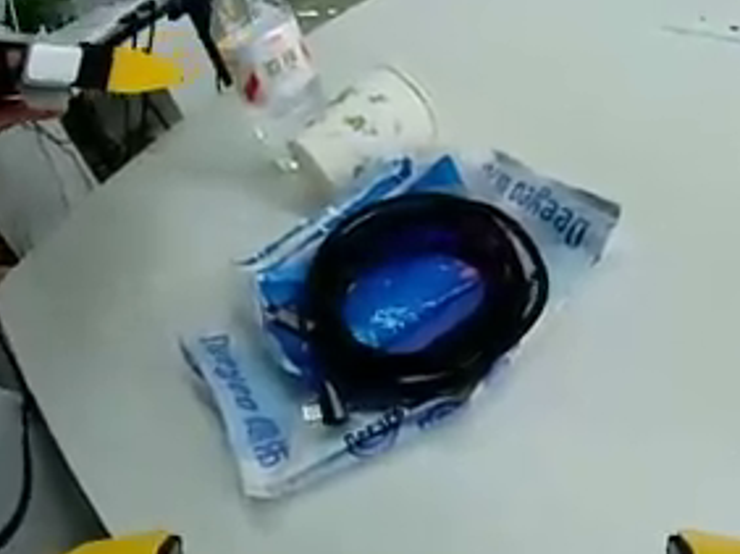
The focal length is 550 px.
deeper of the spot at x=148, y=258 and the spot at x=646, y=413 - the spot at x=148, y=258
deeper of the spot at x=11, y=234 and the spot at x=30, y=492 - the spot at x=11, y=234
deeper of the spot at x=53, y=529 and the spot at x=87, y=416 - the spot at x=87, y=416
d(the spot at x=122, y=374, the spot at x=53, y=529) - 4.2 in
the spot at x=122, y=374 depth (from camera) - 12.6 in
